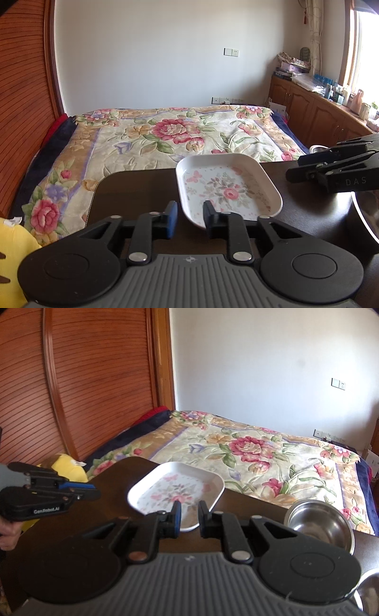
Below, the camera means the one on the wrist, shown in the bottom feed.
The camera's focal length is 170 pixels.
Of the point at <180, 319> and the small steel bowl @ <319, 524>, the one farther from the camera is the point at <180, 319>.
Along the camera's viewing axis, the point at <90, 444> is 0.849 m out.
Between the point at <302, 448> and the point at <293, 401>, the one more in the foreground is the point at <302, 448>.
